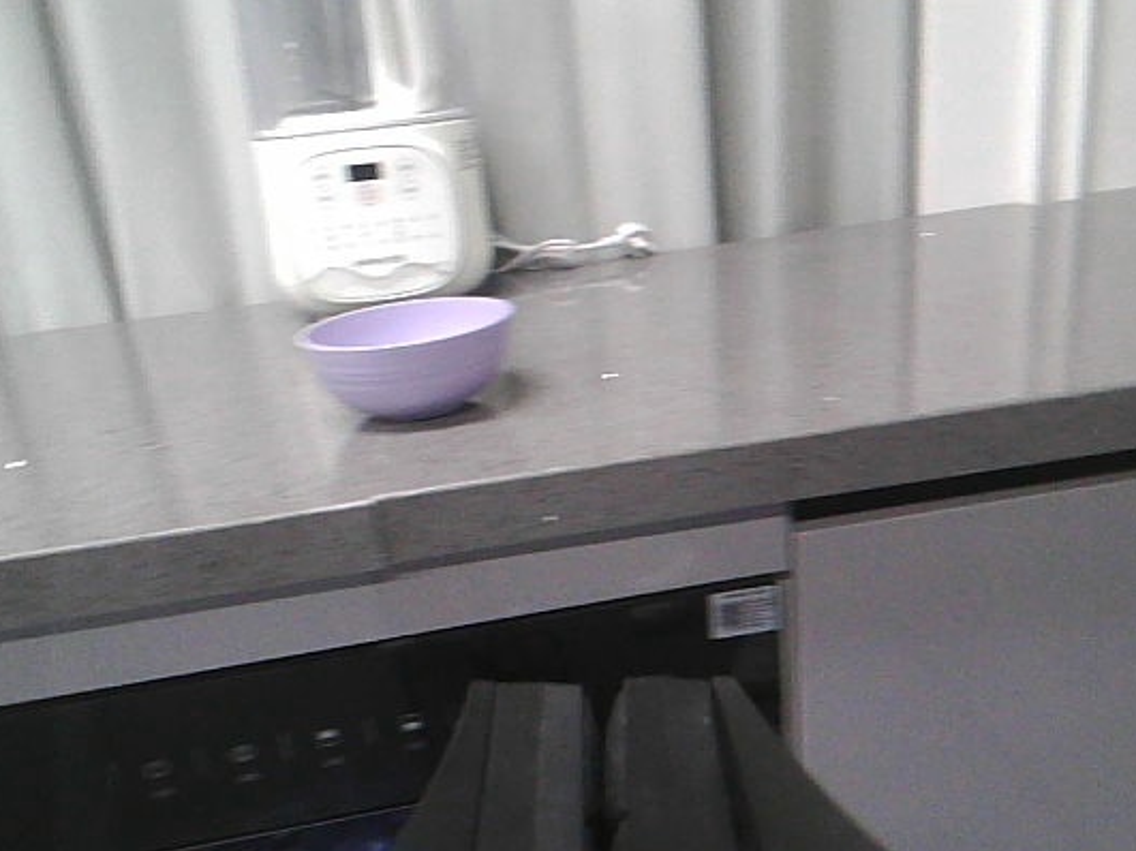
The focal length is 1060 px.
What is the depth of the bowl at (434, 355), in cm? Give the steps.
True size: about 11.4 cm
Edge pixels: (319, 376), (504, 343)
Size in the image = sqrt((504 - 319)^2 + (376 - 343)^2) = 188 px
Distance from the camera = focal length * true size / size in the image = 1060 * 11.4 / 188 = 64.3 cm
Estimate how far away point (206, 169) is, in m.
1.10
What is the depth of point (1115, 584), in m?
0.65
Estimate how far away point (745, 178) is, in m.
1.18
